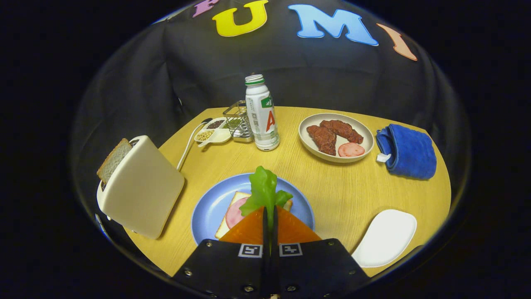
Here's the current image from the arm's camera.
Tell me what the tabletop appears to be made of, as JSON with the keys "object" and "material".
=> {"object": "tabletop", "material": "wood or wood-effect laminate"}
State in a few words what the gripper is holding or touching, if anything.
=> A green lettuce-like leaf
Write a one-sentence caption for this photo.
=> A gripper works over a wooden table set with a toaster, a bottle, a bowl of food and a plate with a sandwich being made.
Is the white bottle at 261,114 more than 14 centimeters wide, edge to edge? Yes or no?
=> No
